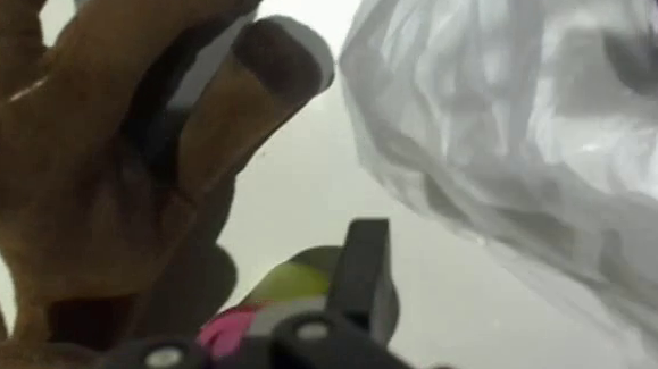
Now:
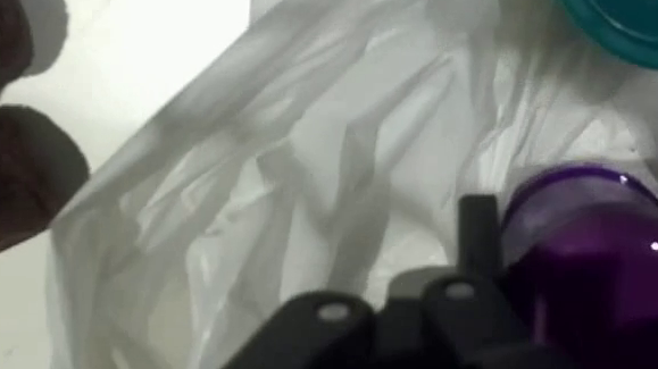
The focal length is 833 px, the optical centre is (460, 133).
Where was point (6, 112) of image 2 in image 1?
[267, 20]
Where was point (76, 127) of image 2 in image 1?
[312, 21]
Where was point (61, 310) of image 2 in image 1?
[359, 114]
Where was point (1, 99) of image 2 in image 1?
[259, 14]
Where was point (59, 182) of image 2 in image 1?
[316, 56]
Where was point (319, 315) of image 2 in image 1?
on the gripper
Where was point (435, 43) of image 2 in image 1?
out of view
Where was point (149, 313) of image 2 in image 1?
[407, 114]
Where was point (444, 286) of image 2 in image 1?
on the gripper
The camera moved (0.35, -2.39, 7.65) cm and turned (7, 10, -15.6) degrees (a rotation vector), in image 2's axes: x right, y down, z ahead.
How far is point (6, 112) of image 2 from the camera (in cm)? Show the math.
Same point in image 1: (267, 20)
Lens distortion: small
With the camera's turn undone = (267, 20) rotated by (-7, -10, 15.6) degrees = (137, 48)
Parallax in x = 137 - 6 = 131 px
Pixels from centre = 137 - 460 = -323 px
Depth = (focal length * move right - pixels from centre * move ahead) / parallax = (833 * 0.35 - (-323) * 7.65) / 131 = (291.55 - (-2470.95)) / 131 = 2762.5 / 131 = 21.1 cm
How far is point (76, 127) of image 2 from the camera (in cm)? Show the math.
Same point in image 1: (312, 21)
Lens distortion: small
With the camera's turn undone = (312, 21) rotated by (-7, -10, 15.6) degrees = (184, 63)
Parallax in x = 184 - 76 = 108 px
Pixels from centre = 184 - 460 = -276 px
Depth = (focal length * move right - pixels from centre * move ahead) / parallax = (833 * 0.35 - (-276) * 7.65) / 108 = (291.55 - (-2111.4)) / 108 = 2402.95 / 108 = 22.2 cm
